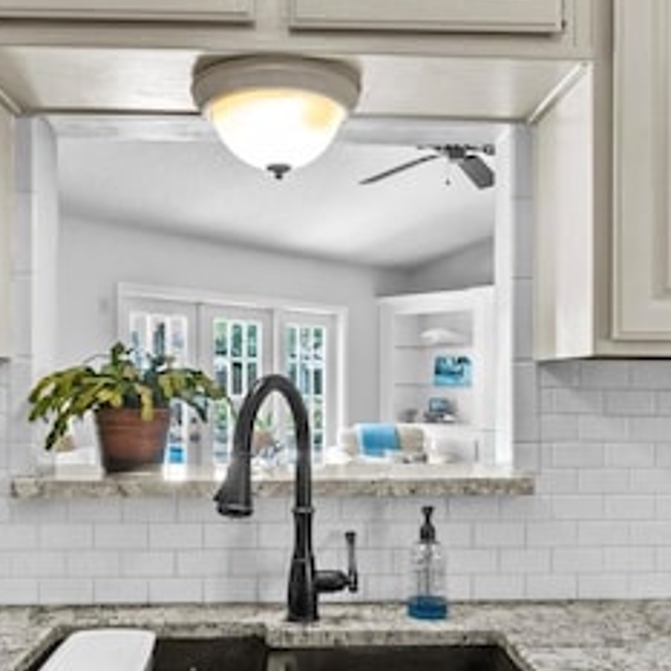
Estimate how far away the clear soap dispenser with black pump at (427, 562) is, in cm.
159.1
